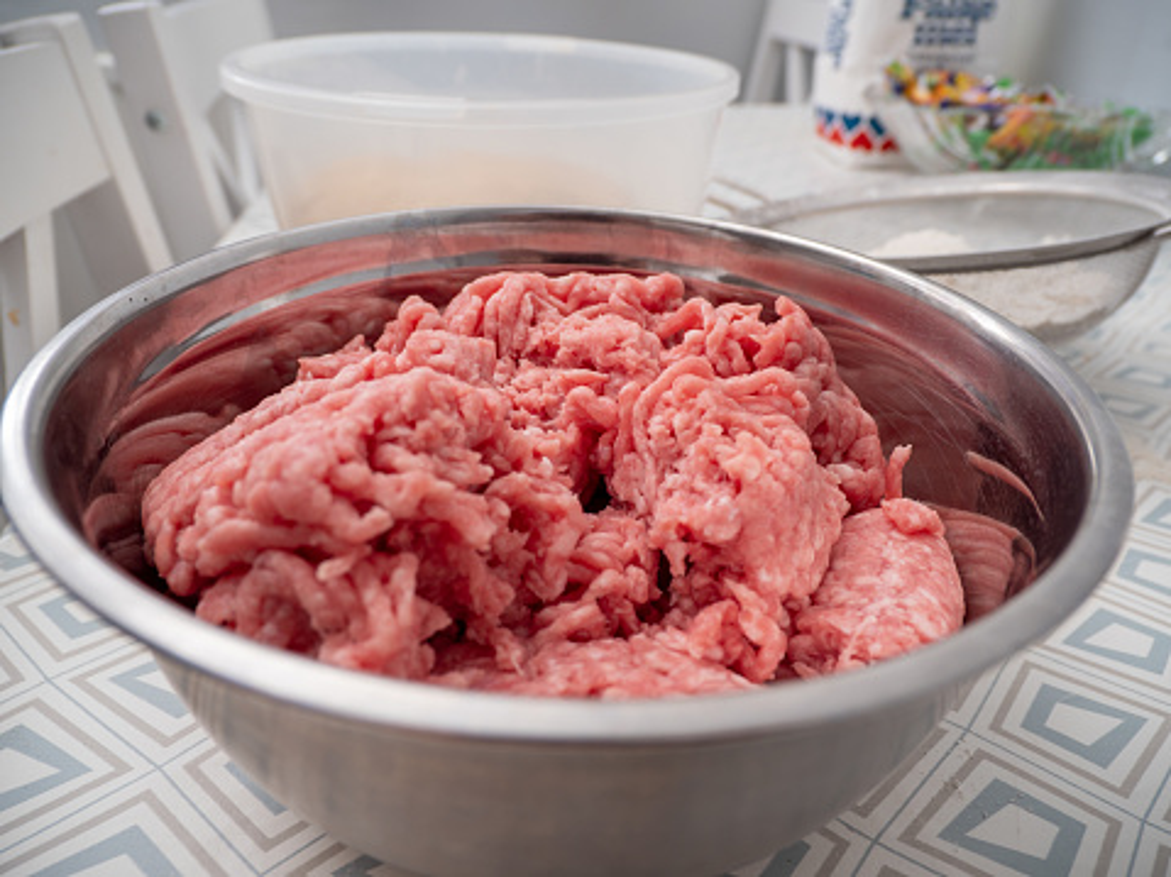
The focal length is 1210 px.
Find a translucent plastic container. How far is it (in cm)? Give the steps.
Location: (477, 120)
Opposite edges: (253, 120), (717, 125)
Apparent span = sqrt((717 - 253)^2 + (125 - 120)^2) = 464 px
Physical span ≈ 19.5 cm
Distance from the camera = focal length * physical span / apparent span = 1210 * 19.5 / 464 = 50.9 cm
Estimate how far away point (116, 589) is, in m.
0.28
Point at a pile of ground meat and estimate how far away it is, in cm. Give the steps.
Location: (561, 502)
Opposite edges: (150, 494), (942, 524)
Apparent span = sqrt((942 - 150)^2 + (524 - 494)^2) = 793 px
Physical span ≈ 23.0 cm
Distance from the camera = focal length * physical span / apparent span = 1210 * 23.0 / 793 = 35.1 cm
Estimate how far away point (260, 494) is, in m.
0.32
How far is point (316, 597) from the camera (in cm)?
31.5
